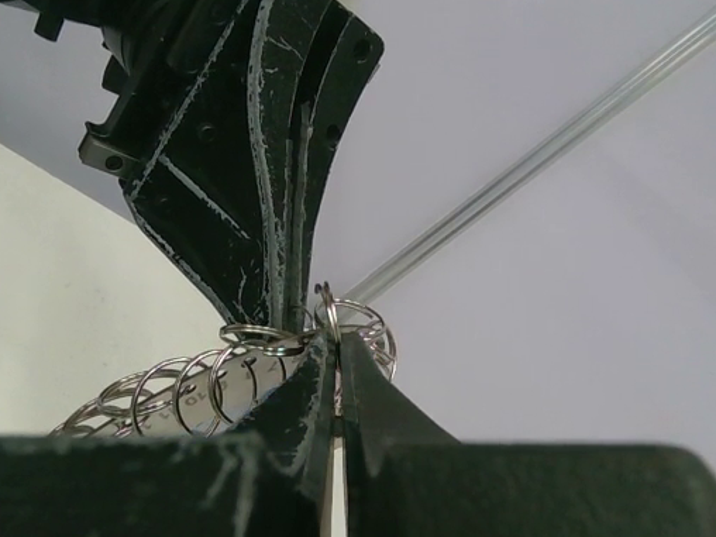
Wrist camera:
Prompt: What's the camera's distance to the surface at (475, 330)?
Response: The camera is 844 millimetres from the surface at (475, 330).

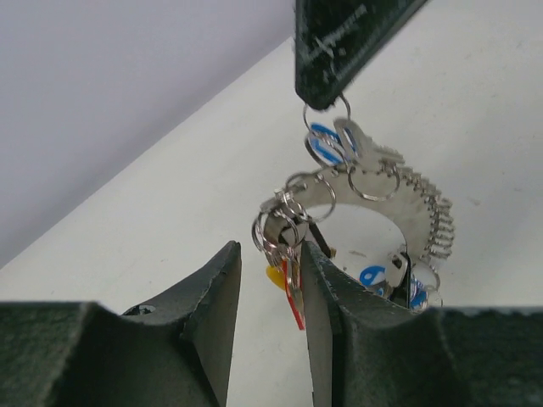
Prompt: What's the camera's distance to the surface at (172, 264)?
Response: The camera is 362 millimetres from the surface at (172, 264).

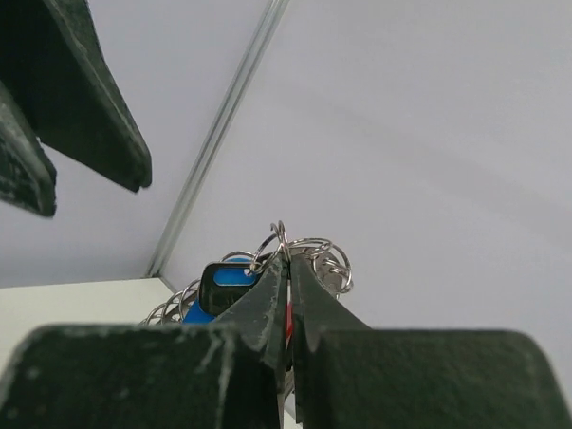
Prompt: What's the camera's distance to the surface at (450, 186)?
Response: The camera is 612 millimetres from the surface at (450, 186).

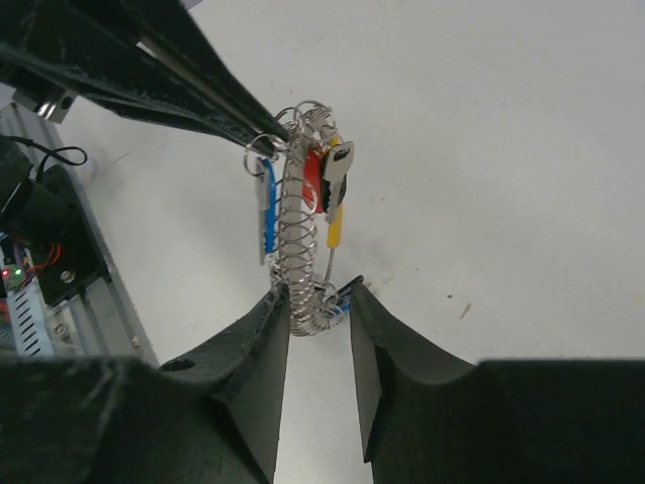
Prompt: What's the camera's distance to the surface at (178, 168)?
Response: The camera is 457 millimetres from the surface at (178, 168).

